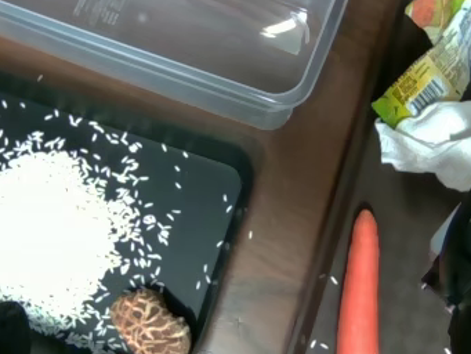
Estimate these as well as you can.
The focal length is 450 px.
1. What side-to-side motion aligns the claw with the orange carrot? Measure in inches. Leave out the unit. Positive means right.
3.2
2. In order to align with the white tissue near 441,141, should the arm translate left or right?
right
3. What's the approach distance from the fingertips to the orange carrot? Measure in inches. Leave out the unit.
6.6
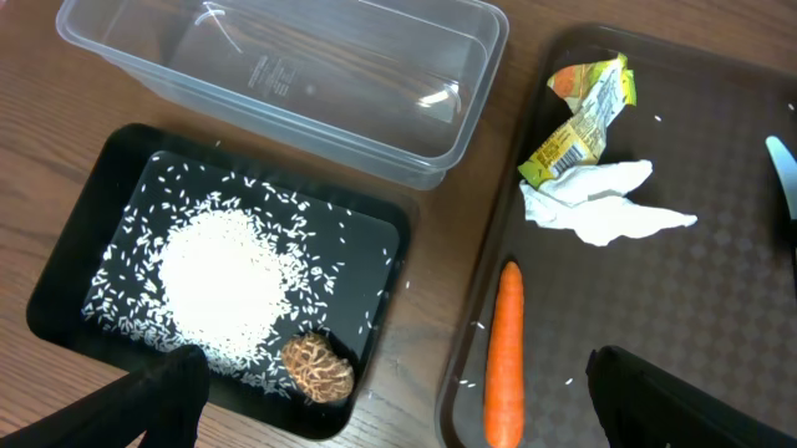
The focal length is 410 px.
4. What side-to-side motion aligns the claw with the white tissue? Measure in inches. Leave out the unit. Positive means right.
5.6
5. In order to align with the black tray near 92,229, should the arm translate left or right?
left
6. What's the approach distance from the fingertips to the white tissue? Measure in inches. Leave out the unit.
9.1
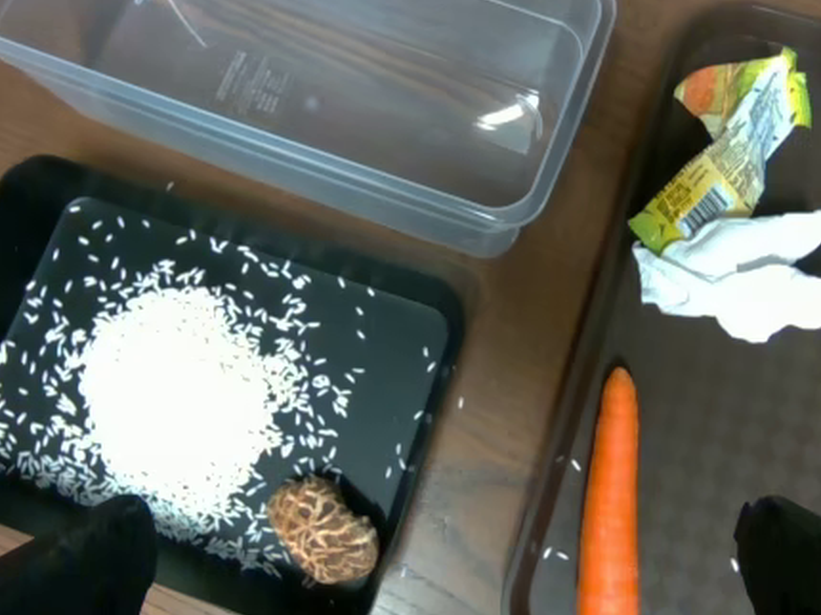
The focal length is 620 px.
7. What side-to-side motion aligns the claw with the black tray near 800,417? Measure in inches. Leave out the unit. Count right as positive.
7.5
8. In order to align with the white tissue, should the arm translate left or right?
right
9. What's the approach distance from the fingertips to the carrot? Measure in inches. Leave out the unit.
6.6
